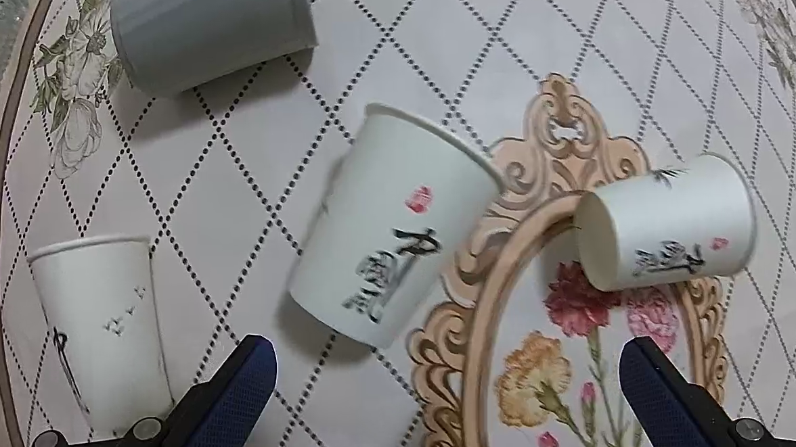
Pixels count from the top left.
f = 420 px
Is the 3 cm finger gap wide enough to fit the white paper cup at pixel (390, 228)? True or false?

false

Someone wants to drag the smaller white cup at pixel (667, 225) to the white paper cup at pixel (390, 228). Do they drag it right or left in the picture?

left

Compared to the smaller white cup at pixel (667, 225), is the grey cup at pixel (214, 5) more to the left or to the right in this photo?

left

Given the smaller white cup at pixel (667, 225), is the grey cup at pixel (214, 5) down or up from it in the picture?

up

